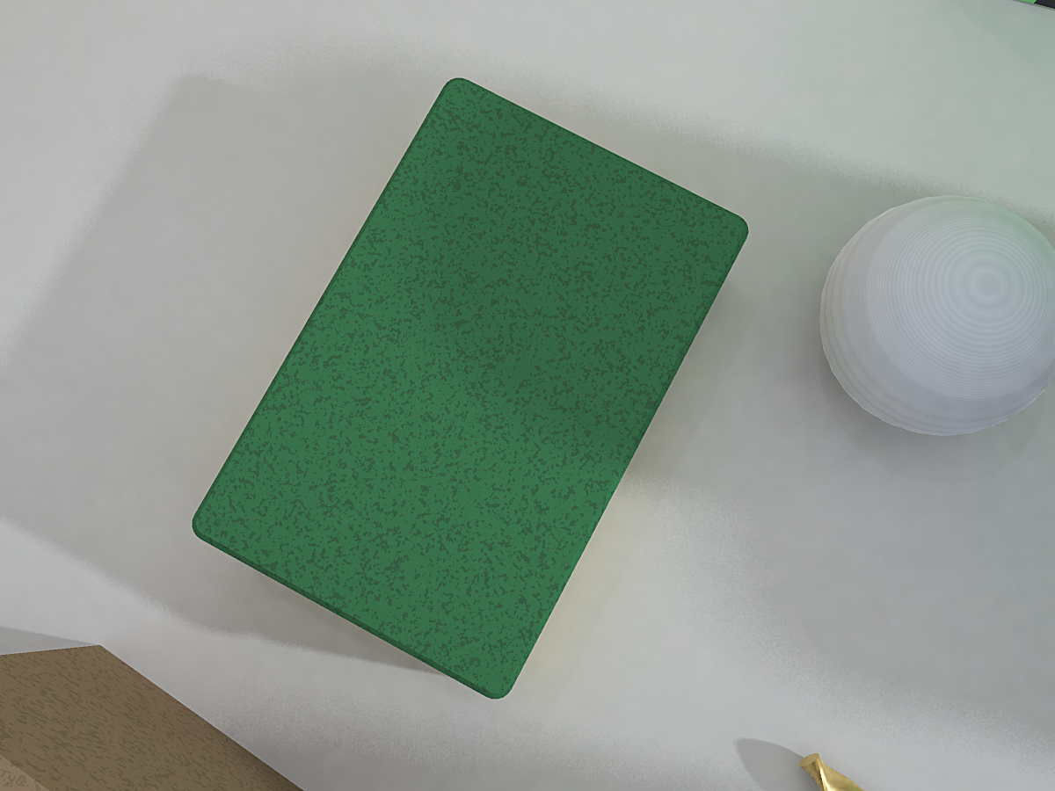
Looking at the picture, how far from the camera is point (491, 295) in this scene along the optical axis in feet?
0.657

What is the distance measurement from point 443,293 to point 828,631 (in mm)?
97

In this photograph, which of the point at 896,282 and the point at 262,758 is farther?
the point at 262,758

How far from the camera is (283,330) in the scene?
0.755 ft

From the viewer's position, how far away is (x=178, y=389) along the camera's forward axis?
0.228 metres

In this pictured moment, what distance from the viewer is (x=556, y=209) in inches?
7.99

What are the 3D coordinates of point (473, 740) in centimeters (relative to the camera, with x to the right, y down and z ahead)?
(-1.0, 6.4, 21.6)

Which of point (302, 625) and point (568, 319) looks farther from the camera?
point (302, 625)

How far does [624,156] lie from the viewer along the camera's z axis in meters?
0.236

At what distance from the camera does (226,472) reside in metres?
0.195

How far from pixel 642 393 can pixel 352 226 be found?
0.244 ft

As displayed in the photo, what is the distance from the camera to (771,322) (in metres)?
0.230

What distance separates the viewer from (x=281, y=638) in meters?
0.220

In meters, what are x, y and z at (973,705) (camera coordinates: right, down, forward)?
(0.084, 0.058, 0.217)

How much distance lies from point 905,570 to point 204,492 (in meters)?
0.136

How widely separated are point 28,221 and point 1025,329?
18.9 cm
